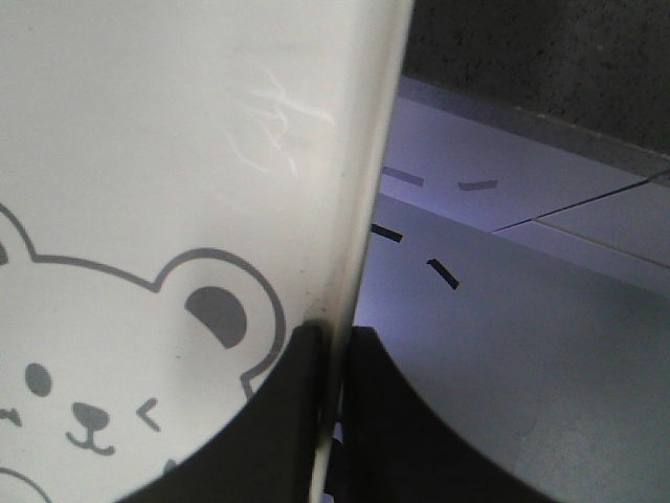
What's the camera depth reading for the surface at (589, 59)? about 27.2 centimeters
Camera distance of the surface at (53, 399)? about 17.7 centimeters
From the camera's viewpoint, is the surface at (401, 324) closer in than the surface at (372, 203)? no
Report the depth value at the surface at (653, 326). about 96.6 centimeters
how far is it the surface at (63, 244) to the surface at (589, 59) about 26.1 centimeters
